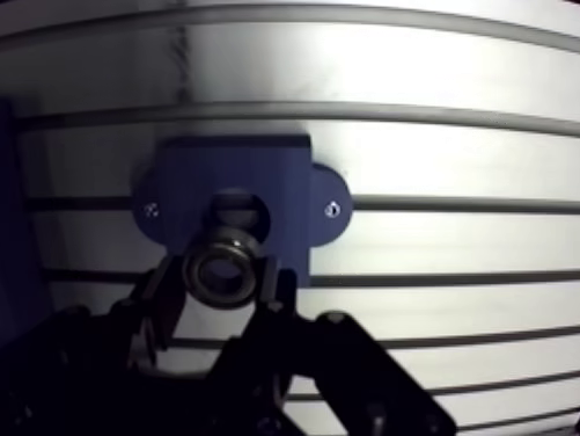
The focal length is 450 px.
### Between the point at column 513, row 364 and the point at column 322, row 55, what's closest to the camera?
point at column 322, row 55

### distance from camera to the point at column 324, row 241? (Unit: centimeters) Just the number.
23.5

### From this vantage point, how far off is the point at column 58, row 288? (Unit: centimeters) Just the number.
26.8

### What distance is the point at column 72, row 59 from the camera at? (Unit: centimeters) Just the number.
20.7

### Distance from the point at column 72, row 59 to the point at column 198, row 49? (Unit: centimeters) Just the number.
7.1

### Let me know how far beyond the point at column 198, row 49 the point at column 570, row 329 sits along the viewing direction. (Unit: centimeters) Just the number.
7.6

